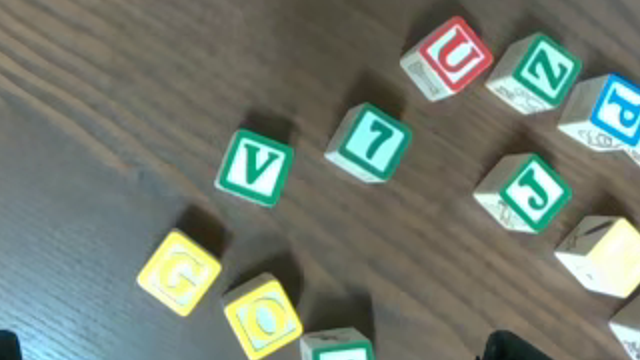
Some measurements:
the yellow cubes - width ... 3.0 cm.
